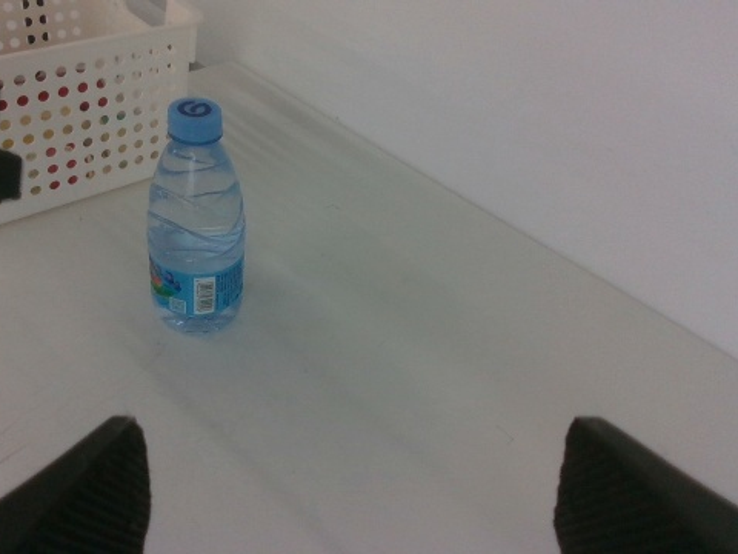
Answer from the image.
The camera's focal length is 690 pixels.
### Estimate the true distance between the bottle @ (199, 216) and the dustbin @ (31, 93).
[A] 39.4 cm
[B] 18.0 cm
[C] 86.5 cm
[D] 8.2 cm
B

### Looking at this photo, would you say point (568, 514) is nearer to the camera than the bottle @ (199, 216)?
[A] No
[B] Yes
B

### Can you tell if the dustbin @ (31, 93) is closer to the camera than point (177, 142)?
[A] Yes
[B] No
B

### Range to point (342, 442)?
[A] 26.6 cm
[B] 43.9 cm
B

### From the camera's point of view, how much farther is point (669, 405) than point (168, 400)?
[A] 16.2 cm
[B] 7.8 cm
B

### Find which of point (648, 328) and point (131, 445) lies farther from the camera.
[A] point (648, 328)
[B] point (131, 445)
A

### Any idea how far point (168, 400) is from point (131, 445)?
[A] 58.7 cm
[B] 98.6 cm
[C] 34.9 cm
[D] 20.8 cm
C

